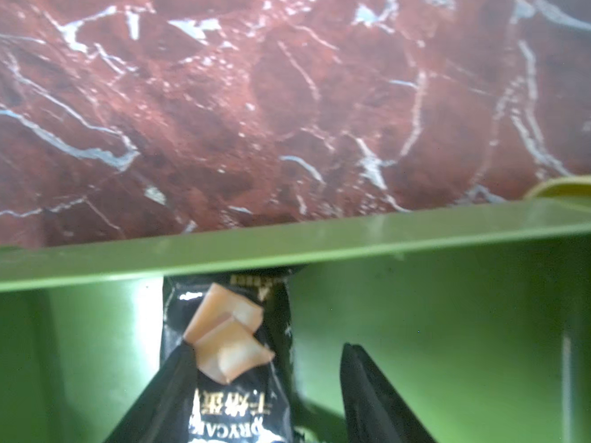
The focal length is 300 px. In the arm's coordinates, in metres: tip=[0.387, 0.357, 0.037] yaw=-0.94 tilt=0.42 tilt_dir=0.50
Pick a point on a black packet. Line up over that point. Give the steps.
Black packet: pixel (240, 426)
Where the gripper would land: (269, 360)
Error right in the picture ≈ -0.009 m
Error up in the picture ≈ -0.018 m
Picture right, in the arm's axes = (cos(yaw), sin(yaw)) = (cos(-0.94), sin(-0.94)) = (0.590, -0.808)
Picture up, in the arm's axes = (-sin(yaw), cos(yaw)) = (0.808, 0.590)
Move = error right × picture right + error up × picture up = -0.009 × (0.590, -0.808) + (-0.018) × (0.808, 0.590) = (-0.020, -0.003) m
Goal = tip + move = (0.387, 0.357) + (-0.020, -0.003) = (0.367, 0.354) m
Length of the move = √((-0.020)² + (-0.003)²) = 0.02022 m
Already lined up (within 0.02 m)? 0.02022 ≥ 0.02, so no
